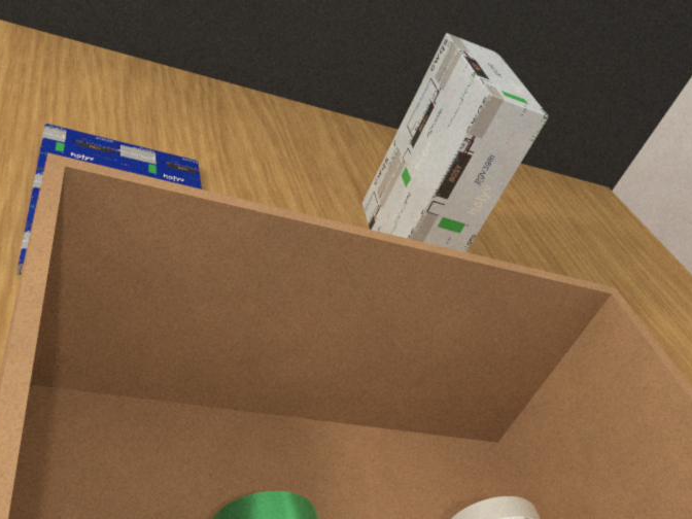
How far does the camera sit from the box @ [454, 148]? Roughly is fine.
Somewhere near 69 cm.
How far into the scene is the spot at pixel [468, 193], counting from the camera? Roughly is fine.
Depth: 71 cm.
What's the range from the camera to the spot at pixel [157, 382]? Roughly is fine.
It's 50 cm away.
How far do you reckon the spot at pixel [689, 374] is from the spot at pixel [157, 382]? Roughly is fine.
Looks like 65 cm.
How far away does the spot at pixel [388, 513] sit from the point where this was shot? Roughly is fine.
Somewhere near 52 cm.
